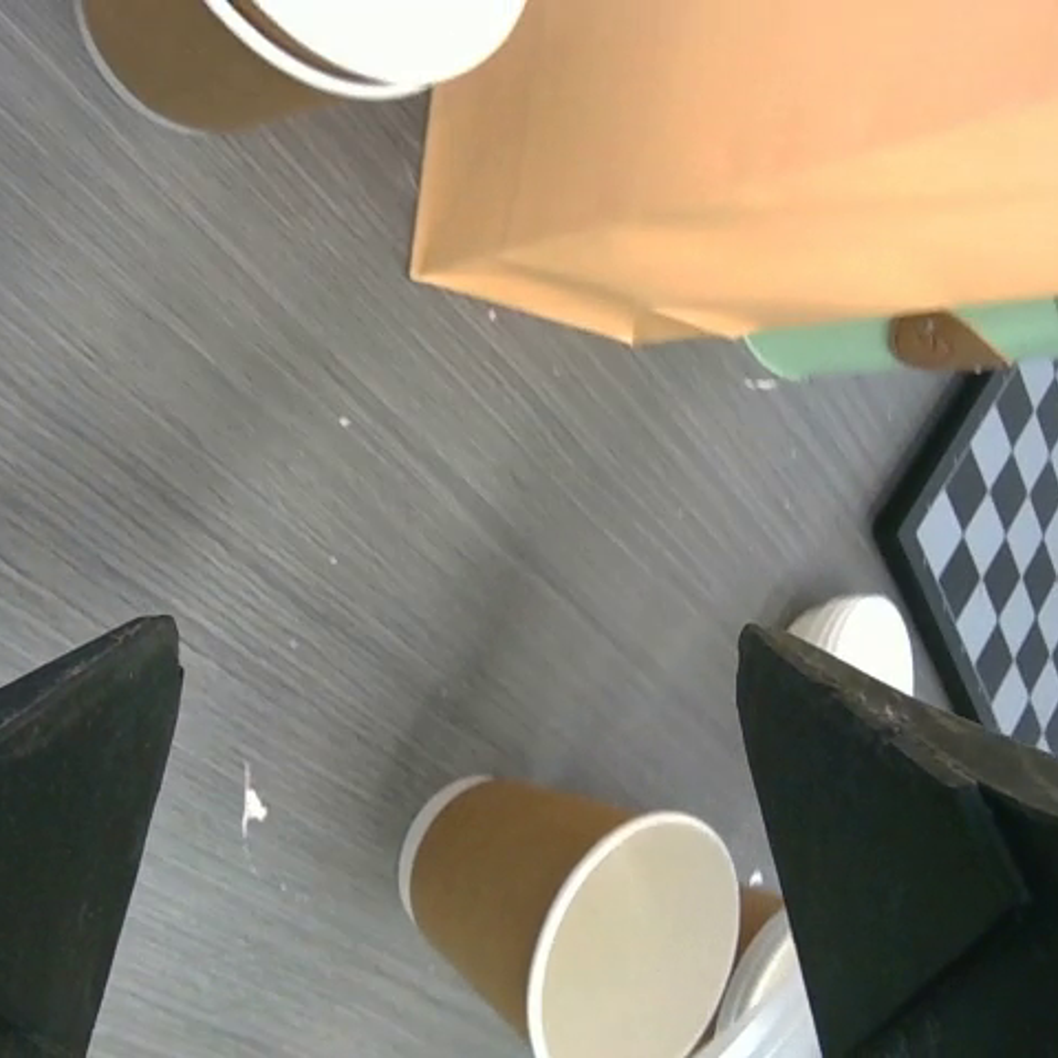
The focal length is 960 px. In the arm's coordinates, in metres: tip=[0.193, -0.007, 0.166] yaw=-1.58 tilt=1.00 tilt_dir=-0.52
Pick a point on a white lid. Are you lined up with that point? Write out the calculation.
White lid: pixel (404, 42)
Going straight down, the gripper lands at: (128, 576)
Offset right in the image ~ 0.027 m
Offset up in the image ~ 0.120 m
Image right, in the arm's axes = (cos(yaw), sin(yaw)) = (cos(-1.58), sin(-1.58)) = (-0.009, -1.000)
Image up, in the arm's axes = (-sin(yaw), cos(yaw)) = (1.000, -0.009)
Move = offset right * image right + offset up * image up = 0.027 * (-0.009, -1.000) + 0.120 * (1.000, -0.009) = (0.120, -0.028) m
Target = tip + move = (0.193, -0.007) + (0.120, -0.028) = (0.313, -0.035) m
Distance to move = sqrt(0.120**2 + (-0.028)**2) = 0.123 m
Lined up (within 0.02 m)? 0.123 >= 0.02, so no
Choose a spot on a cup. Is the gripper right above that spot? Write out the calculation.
Cup: pixel (565, 893)
Going straight down, the gripper lands at: (128, 576)
Offset right in the image ~ 0.092 m
Offset up in the image ~ -0.088 m
Image right, in the arm's axes = (cos(yaw), sin(yaw)) = (cos(-1.58), sin(-1.58)) = (-0.009, -1.000)
Image up, in the arm's axes = (-sin(yaw), cos(yaw)) = (1.000, -0.009)
Move = offset right * image right + offset up * image up = 0.092 * (-0.009, -1.000) + (-0.088) * (1.000, -0.009) = (-0.089, -0.091) m
Target = tip + move = (0.193, -0.007) + (-0.089, -0.091) = (0.104, -0.098) m
Distance to move = sqrt((-0.089)**2 + (-0.091)**2) = 0.127 m
Lined up (within 0.02 m)? 0.127 >= 0.02, so no
